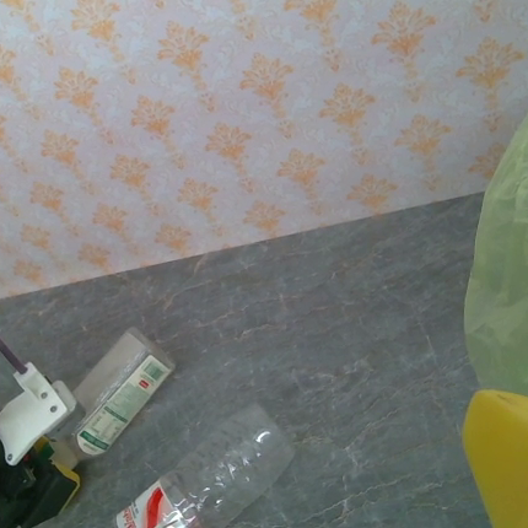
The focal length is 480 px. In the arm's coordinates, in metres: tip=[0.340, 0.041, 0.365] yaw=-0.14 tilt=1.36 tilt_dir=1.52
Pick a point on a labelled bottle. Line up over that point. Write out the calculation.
Labelled bottle: pixel (122, 389)
Going straight down, the gripper lands: below the picture
Offset right in the picture ≈ -0.247 m
Offset up in the picture ≈ 0.238 m
Picture right, in the arm's axes = (cos(yaw), sin(yaw)) = (cos(-0.14), sin(-0.14)) = (0.990, -0.140)
Picture up, in the arm's axes = (-sin(yaw), cos(yaw)) = (0.140, 0.990)
Move = offset right × picture right + offset up × picture up = -0.247 × (0.990, -0.140) + 0.238 × (0.140, 0.990) = (-0.211, 0.270) m
Target = tip + move = (0.340, 0.041) + (-0.211, 0.270) = (0.129, 0.311) m
Distance to move = √((-0.211)² + 0.270²) = 0.343 m
Lined up before the move (within 0.02 m)? 0.343 ≥ 0.02, so no
